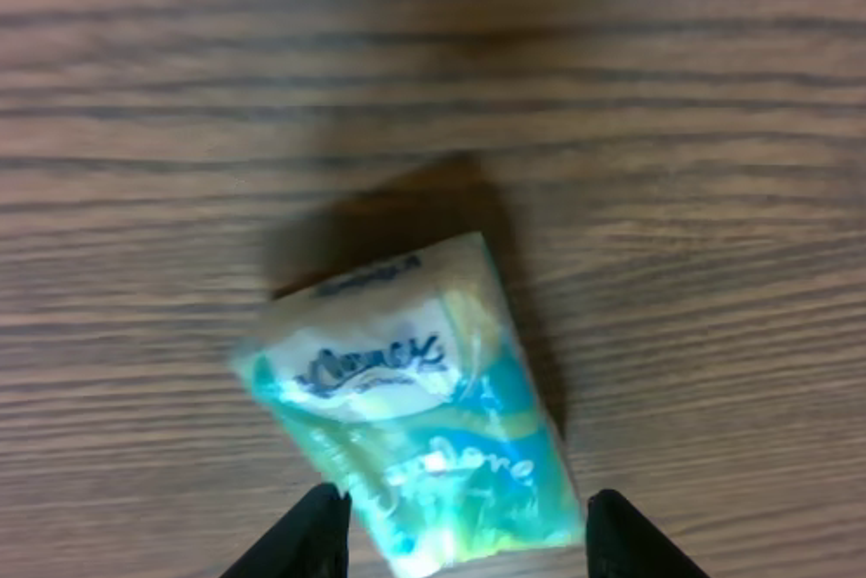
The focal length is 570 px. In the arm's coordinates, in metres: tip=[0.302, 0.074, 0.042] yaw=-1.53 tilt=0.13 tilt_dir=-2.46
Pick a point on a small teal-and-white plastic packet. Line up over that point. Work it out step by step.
Small teal-and-white plastic packet: at (420, 408)
Going straight down, the gripper lands at: (474, 428)
Gap right in the image ~ -0.011 m
Gap up in the image ~ 0.006 m
Image right, in the arm's axes = (cos(yaw), sin(yaw)) = (cos(-1.53), sin(-1.53)) = (0.041, -0.999)
Image up, in the arm's axes = (-sin(yaw), cos(yaw)) = (0.999, 0.041)
Move = gap right * image right + gap up * image up = -0.011 * (0.041, -0.999) + 0.006 * (0.999, 0.041) = (0.006, 0.011) m
Target = tip + move = (0.302, 0.074) + (0.006, 0.011) = (0.308, 0.085) m
Length of the move = sqrt(0.006**2 + 0.011**2) = 0.013 m
Lined up to begin with (within 0.02 m)? 0.013 < 0.02, so yes
